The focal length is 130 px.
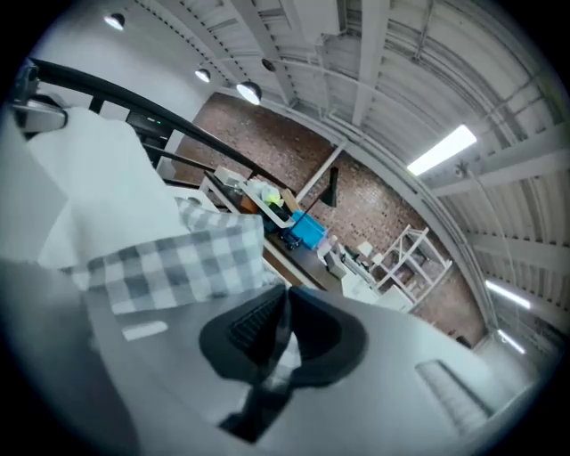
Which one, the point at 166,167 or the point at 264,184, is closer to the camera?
the point at 264,184

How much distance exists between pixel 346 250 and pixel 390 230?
1.101 m

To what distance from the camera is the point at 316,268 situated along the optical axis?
2.461ft

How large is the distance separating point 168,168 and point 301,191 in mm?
5642

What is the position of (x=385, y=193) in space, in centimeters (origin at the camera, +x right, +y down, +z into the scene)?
(195.3, -55.2, 232.3)

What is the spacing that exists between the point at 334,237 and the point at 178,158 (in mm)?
1210

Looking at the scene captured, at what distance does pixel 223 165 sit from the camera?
137.86 inches

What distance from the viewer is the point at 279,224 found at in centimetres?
69.3

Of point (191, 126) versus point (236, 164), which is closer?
point (191, 126)

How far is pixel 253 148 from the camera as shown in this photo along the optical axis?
3.210m

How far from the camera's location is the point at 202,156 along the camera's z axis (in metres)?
3.789

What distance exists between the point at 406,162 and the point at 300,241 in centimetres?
285.0

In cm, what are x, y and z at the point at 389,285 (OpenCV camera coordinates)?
(213.8, 134.7, 226.3)

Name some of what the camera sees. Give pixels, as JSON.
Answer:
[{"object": "pillow", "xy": [99, 179]}]

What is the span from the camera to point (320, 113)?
2223 millimetres

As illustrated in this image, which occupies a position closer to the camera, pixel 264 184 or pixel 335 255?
pixel 264 184

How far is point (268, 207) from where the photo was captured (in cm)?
70.9

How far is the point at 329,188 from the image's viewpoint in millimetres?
748
